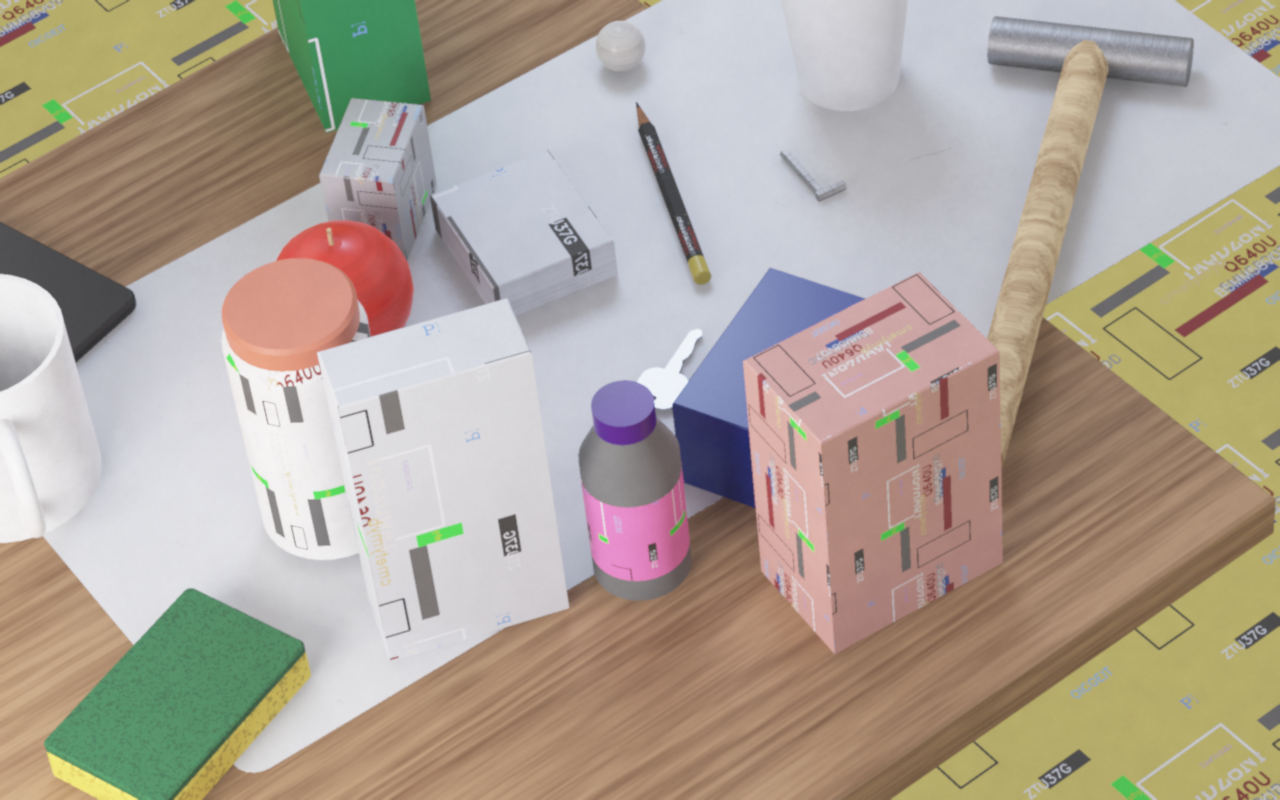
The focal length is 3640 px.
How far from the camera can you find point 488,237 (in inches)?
75.74

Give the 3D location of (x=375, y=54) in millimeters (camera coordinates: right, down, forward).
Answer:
(-146, -190, 2004)

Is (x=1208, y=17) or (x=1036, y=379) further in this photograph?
(x=1208, y=17)

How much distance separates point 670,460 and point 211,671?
241mm

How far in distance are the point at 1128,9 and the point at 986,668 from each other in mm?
482

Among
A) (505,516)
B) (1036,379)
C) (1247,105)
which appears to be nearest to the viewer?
(505,516)

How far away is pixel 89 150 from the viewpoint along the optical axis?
80.21 inches

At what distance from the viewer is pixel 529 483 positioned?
170.7cm

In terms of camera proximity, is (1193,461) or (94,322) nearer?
(1193,461)

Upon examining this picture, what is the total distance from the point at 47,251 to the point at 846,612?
517mm

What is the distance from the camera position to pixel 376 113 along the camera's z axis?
194.9 cm

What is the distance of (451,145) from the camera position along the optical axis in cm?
201.5

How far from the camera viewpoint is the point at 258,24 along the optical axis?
3524 millimetres

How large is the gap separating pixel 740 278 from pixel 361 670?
1.038ft

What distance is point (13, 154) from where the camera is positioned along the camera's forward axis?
3423mm

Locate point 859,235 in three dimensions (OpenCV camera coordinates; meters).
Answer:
(0.117, -0.088, 1.940)

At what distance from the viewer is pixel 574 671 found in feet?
5.746
